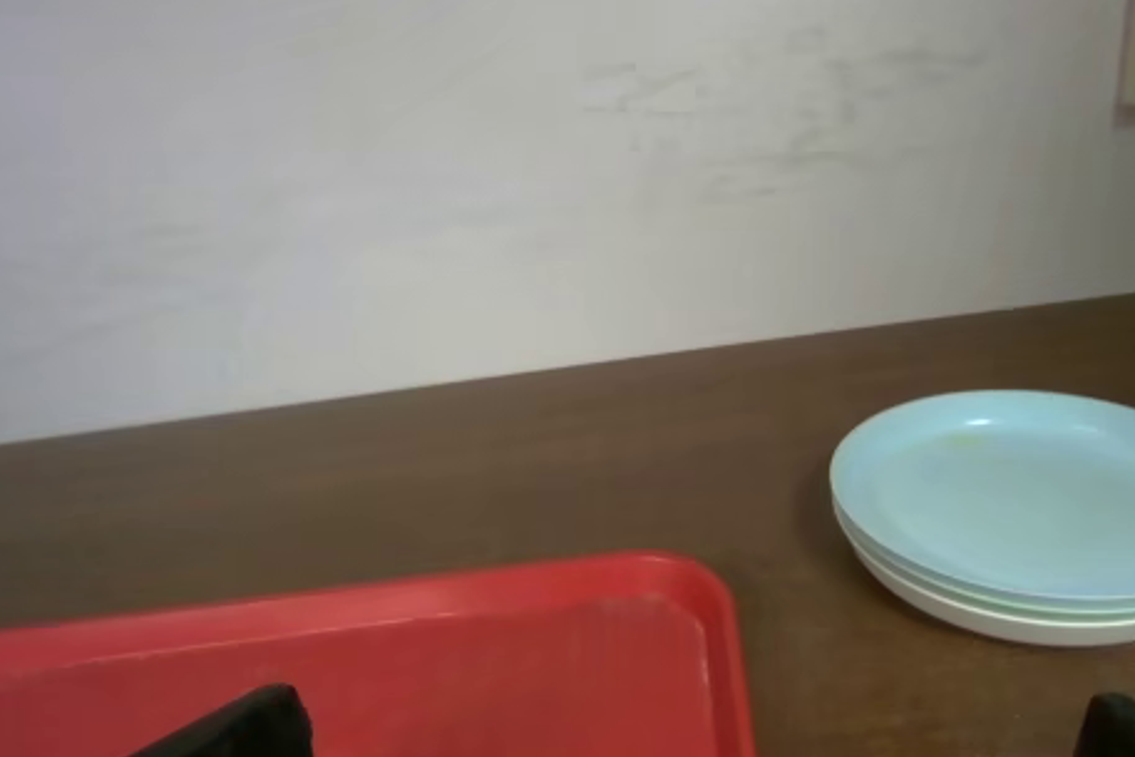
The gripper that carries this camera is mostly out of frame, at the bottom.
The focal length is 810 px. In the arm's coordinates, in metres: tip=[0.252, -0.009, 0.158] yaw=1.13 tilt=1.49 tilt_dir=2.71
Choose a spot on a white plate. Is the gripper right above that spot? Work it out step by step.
White plate: at (1046, 497)
Where the gripper would land: below the image
Error right in the image ≈ 0.155 m
Error up in the image ≈ 0.265 m
Image right, in the arm's axes = (cos(yaw), sin(yaw)) = (cos(1.13), sin(1.13)) = (0.427, 0.904)
Image up, in the arm's axes = (-sin(yaw), cos(yaw)) = (-0.904, 0.427)
Move = error right × image right + error up × image up = 0.155 × (0.427, 0.904) + 0.265 × (-0.904, 0.427) = (-0.173, 0.253) m
Target = tip + move = (0.252, -0.009) + (-0.173, 0.253) = (0.079, 0.244) m
Distance to move = √((-0.173)² + 0.253²) = 0.306 m
Lined up (within 0.02 m)? 0.306 ≥ 0.02, so no
